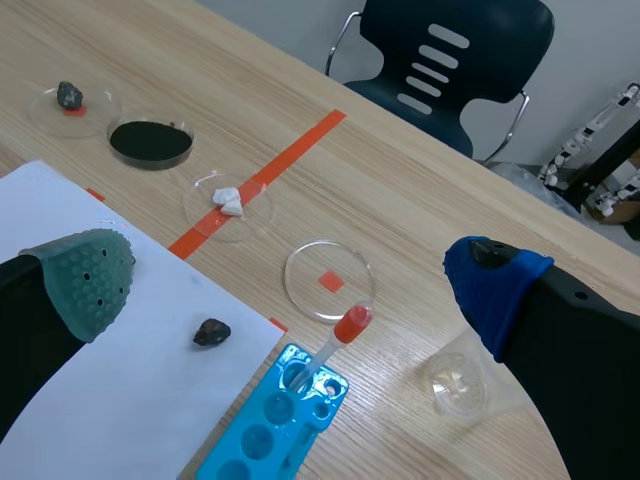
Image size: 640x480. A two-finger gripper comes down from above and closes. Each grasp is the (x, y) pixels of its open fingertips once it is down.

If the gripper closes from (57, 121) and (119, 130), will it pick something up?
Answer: No

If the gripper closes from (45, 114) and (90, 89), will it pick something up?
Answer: Yes

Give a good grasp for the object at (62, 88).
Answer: [[49, 98], [90, 106]]

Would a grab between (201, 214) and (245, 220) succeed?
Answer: No

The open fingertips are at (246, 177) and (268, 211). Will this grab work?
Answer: No

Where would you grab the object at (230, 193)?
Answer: [[202, 201], [252, 206]]

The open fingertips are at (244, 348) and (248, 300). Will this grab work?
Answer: No

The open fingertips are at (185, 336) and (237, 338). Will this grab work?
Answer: Yes

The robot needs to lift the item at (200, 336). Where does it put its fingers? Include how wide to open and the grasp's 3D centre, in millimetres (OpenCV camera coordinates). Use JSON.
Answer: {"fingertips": [[209, 357], [214, 312]], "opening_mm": 38, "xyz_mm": [-93, 79, 320]}

